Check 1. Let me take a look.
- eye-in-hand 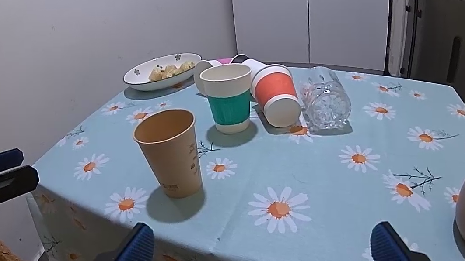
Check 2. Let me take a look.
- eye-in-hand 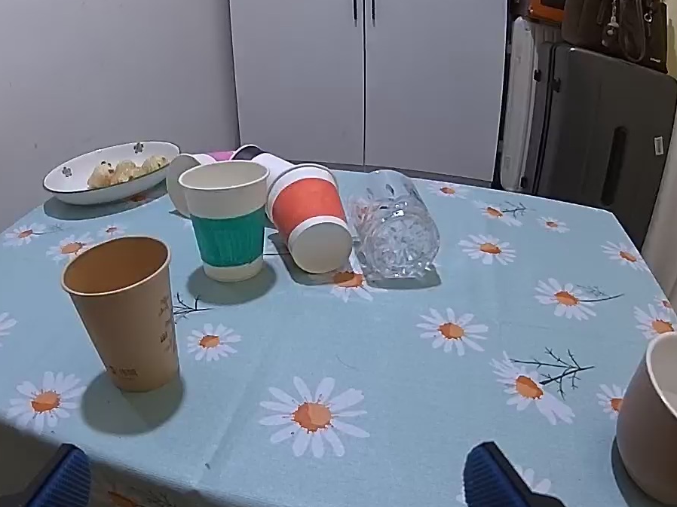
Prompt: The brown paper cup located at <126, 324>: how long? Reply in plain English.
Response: My estimate is 4.1in.

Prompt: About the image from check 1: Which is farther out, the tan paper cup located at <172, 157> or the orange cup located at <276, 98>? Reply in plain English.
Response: The orange cup is further away.

